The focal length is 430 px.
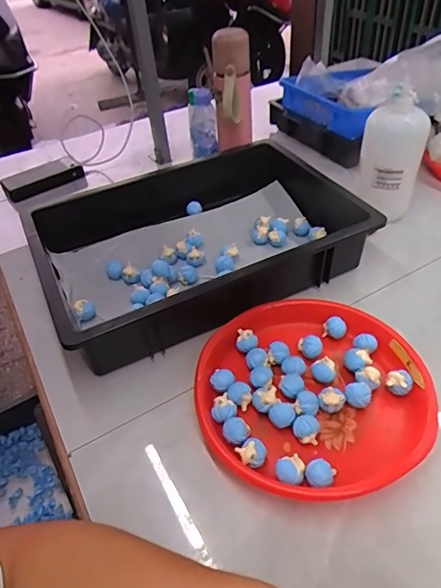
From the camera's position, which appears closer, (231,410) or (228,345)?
(231,410)

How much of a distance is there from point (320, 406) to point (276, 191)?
17.25 inches

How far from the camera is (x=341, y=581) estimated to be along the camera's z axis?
36.8cm

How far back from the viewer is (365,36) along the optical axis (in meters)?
2.235

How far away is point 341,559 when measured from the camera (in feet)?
1.242

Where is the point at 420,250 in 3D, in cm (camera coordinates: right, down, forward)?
(30.7, -6.7, 66.8)

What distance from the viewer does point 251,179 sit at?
790mm

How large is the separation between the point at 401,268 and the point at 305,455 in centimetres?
33.6

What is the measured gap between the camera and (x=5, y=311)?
5.459 feet

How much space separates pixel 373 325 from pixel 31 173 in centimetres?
74.0

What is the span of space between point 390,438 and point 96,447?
0.316 metres

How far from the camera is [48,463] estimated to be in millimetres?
1208

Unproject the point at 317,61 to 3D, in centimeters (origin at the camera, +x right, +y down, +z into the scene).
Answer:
(21.7, -52.1, 97.1)

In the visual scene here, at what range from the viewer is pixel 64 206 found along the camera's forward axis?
0.655 m

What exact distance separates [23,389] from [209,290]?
45.13 inches

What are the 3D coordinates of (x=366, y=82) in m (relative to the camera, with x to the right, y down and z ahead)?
(0.304, -0.440, 0.902)

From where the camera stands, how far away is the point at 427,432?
1.400 feet

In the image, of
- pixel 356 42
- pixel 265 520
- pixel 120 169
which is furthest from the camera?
pixel 356 42

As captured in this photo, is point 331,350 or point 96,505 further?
point 331,350

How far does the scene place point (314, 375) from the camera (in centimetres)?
50.6

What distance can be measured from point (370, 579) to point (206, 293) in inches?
12.45

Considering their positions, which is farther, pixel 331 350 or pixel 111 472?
pixel 331 350

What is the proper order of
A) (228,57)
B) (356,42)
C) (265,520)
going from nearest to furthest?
(265,520)
(228,57)
(356,42)
